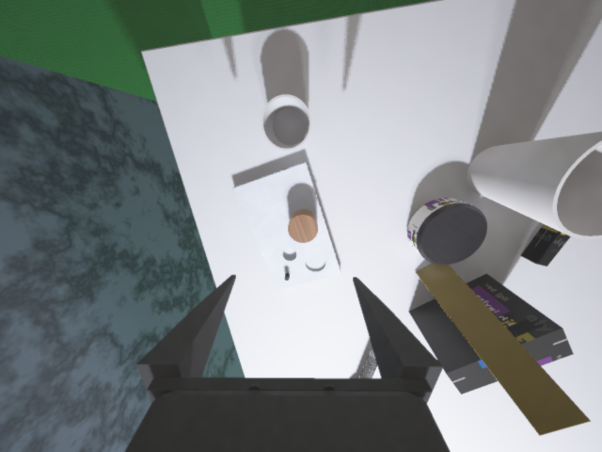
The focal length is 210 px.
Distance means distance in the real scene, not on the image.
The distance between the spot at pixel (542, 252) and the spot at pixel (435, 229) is 16.2 centimetres.
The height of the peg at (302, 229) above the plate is 2.4 centimetres.
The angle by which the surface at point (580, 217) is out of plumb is 7°.
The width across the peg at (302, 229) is 3.8 centimetres.
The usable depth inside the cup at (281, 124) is 4.0 centimetres.
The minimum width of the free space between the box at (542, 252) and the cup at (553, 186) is 8.0 centimetres.
